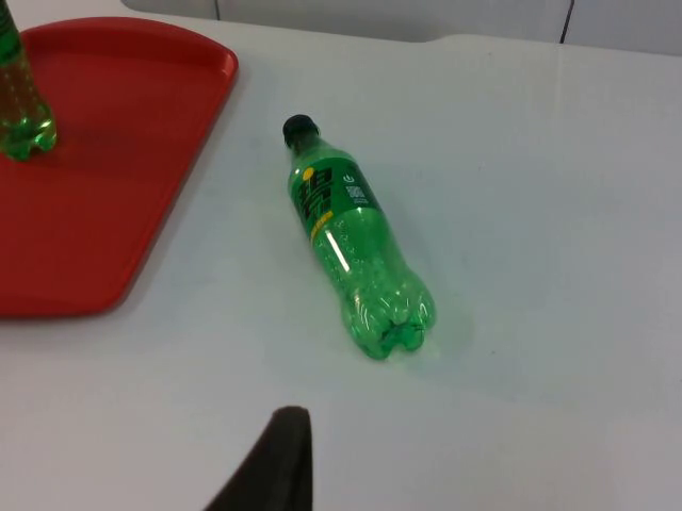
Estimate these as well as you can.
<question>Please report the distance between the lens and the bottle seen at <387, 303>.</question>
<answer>43.8 centimeters</answer>
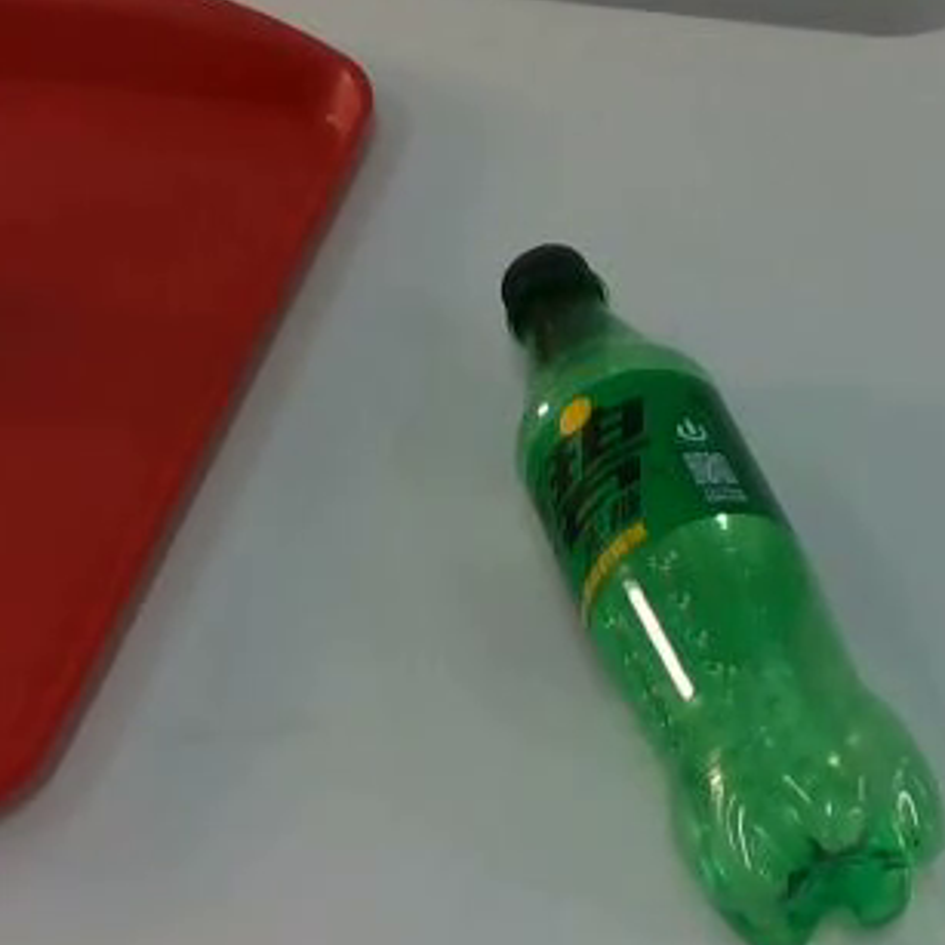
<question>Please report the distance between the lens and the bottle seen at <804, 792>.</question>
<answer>43.8 centimeters</answer>
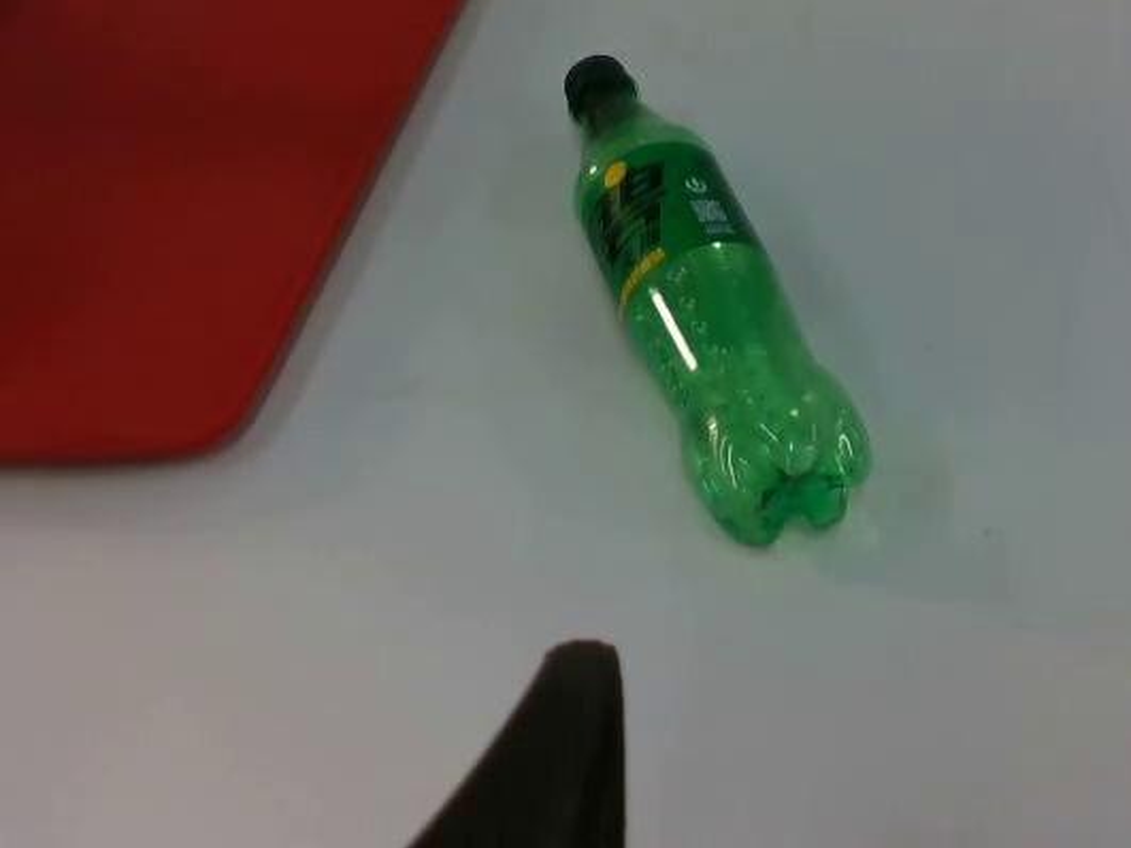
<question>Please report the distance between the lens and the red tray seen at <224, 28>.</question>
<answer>65.0 centimeters</answer>
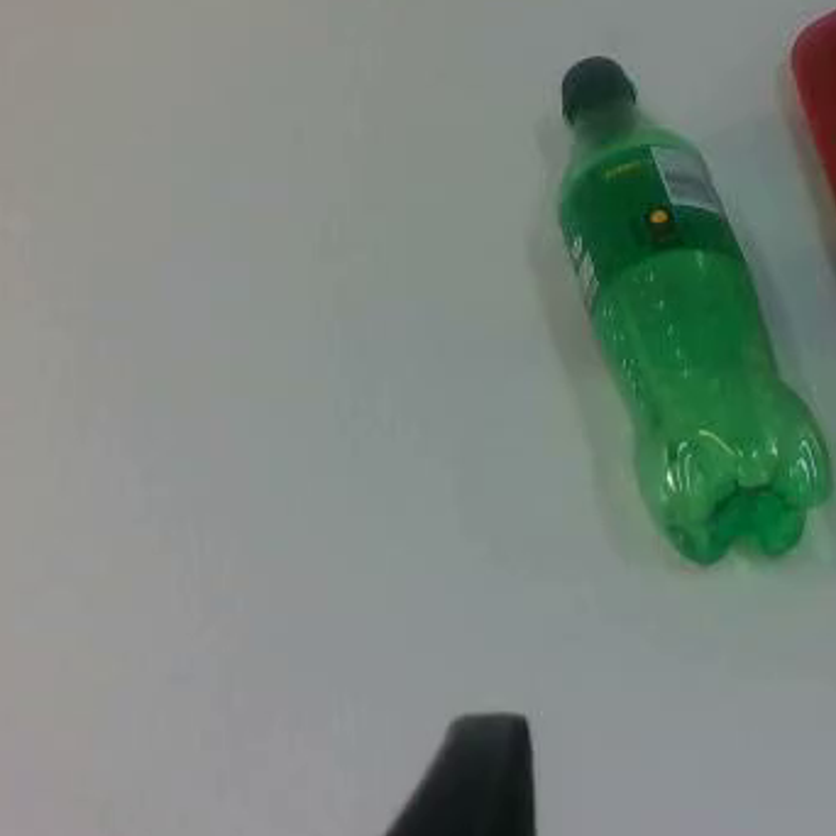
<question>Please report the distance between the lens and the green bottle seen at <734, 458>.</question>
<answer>47.8 centimeters</answer>
